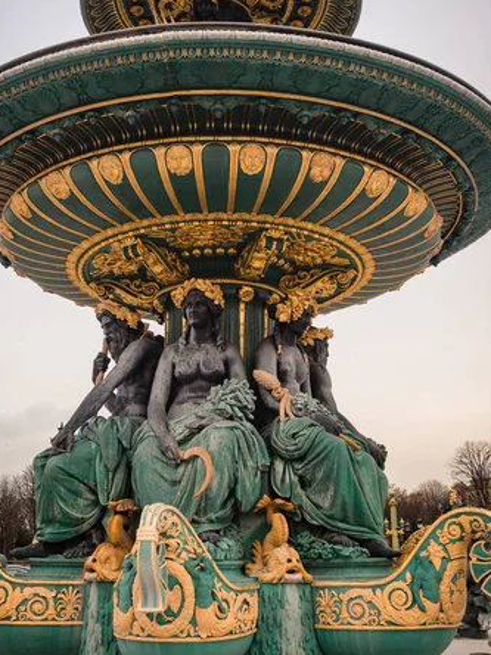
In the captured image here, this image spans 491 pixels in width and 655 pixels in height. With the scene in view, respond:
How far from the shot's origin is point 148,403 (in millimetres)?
8017

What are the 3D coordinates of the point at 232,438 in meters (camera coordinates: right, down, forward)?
(-0.12, 0.98, 6.95)

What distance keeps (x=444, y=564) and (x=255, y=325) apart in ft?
10.4

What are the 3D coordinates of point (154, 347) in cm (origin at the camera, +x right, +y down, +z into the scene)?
(-97, 21, 833)

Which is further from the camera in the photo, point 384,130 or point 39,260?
point 39,260

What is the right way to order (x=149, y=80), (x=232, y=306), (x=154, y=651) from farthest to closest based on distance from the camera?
(x=232, y=306) → (x=149, y=80) → (x=154, y=651)

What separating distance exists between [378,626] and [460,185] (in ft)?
14.3

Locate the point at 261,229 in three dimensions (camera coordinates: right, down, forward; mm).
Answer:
(157, -957, 7682)

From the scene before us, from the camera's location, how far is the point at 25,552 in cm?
737

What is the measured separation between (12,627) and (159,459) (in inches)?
75.2

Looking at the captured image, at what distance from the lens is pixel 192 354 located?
25.1 ft

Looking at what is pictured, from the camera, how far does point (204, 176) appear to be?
6970mm

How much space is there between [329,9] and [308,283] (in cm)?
431

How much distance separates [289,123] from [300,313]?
6.66 feet

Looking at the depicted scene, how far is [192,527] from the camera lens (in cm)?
621

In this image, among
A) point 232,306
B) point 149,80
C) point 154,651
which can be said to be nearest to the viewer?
point 154,651

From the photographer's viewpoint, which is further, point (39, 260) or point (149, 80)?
point (39, 260)

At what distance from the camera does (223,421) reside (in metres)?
7.12

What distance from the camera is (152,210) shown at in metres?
7.38

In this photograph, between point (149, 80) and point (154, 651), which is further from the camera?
point (149, 80)

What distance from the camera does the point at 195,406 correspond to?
24.5ft

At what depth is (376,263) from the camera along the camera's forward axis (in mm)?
8908

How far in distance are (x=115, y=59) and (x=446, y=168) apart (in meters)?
3.43
